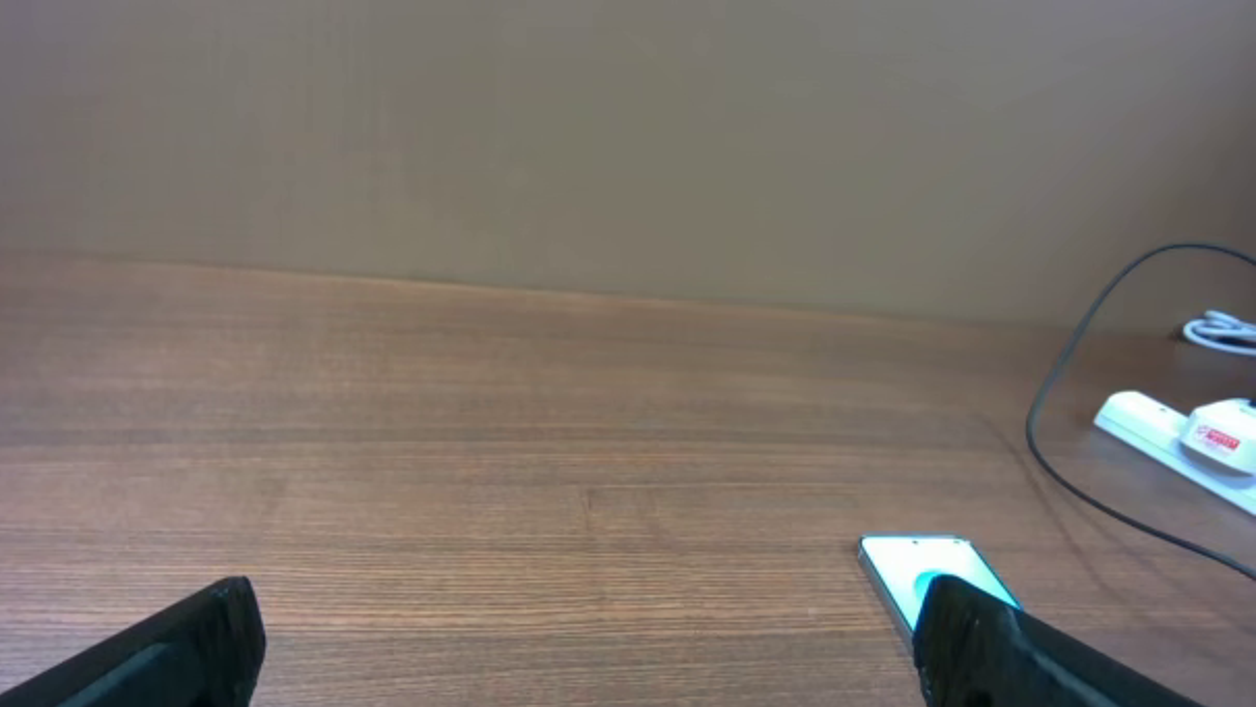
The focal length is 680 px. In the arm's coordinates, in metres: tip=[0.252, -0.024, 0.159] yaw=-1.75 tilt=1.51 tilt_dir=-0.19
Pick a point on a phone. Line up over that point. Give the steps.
Phone: pixel (908, 564)
Spot straight below the gripper: below the picture
Gap right in the picture ≈ 0.194 m
Gap up in the picture ≈ 0.197 m
Picture right, in the arm's axes = (cos(yaw), sin(yaw)) = (cos(-1.75), sin(-1.75)) = (-0.178, -0.984)
Picture up, in the arm's axes = (-sin(yaw), cos(yaw)) = (0.984, -0.178)
Move = gap right × picture right + gap up × picture up = 0.194 × (-0.178, -0.984) + 0.197 × (0.984, -0.178) = (0.159, -0.226) m
New position = tip + move = (0.252, -0.024) + (0.159, -0.226) = (0.411, -0.250) m
Distance to move = √(0.159² + (-0.226)²) = 0.276 m
Lined up to begin with (within 0.02 m)? 0.276 ≥ 0.02, so no
